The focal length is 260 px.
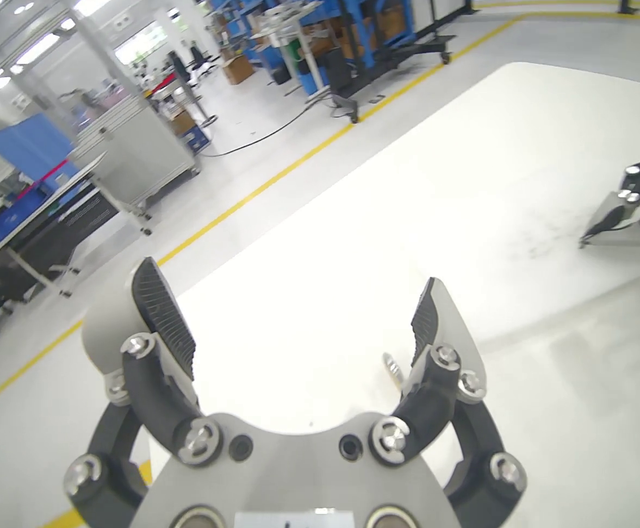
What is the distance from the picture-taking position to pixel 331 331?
1.140 ft

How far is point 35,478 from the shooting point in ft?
3.87

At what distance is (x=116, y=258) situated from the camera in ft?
7.75

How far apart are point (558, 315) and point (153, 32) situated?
8038mm

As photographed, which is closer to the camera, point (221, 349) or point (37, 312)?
point (221, 349)

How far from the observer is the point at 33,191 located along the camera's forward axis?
74.88 inches

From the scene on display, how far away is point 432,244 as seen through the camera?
0.37 m

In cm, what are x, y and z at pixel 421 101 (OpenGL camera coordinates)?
(75.6, 121.0, -196.5)

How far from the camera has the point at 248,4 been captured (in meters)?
4.11

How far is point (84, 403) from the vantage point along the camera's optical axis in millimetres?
1399

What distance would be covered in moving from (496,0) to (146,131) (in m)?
3.76

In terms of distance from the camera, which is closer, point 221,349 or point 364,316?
point 364,316

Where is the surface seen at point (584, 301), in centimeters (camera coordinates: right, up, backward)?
(27.4, -3.9, -26.6)

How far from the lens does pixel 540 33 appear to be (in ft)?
6.45

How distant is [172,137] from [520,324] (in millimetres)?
3161

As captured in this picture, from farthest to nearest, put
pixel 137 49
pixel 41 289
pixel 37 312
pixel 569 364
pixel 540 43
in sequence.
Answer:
pixel 137 49
pixel 41 289
pixel 37 312
pixel 540 43
pixel 569 364

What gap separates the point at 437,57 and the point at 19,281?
492.0cm

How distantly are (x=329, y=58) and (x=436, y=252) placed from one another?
237.5 centimetres

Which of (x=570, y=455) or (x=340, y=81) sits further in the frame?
(x=340, y=81)

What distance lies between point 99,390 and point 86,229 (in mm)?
1646

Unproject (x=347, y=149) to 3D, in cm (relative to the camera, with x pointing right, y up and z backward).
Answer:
(20.2, 85.0, -195.9)

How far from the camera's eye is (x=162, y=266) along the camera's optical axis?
1.95 meters

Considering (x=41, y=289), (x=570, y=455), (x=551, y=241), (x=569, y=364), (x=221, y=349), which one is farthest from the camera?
(x=41, y=289)
